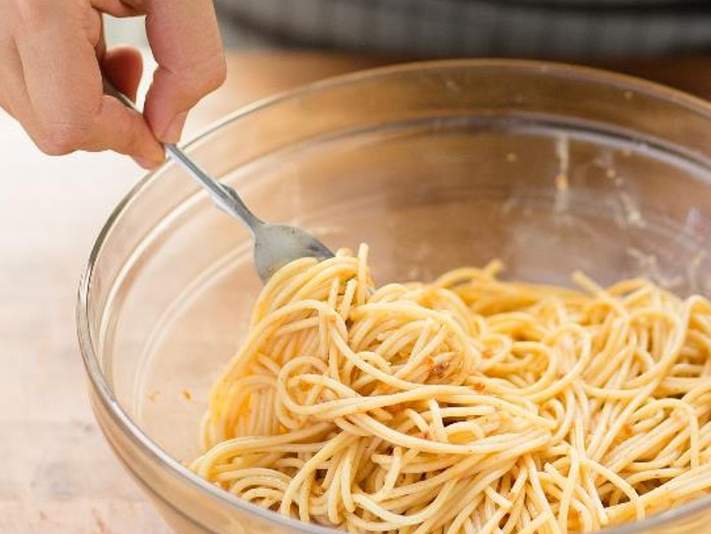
From where the picture was taken, the metal fork is about 0.693 m away.
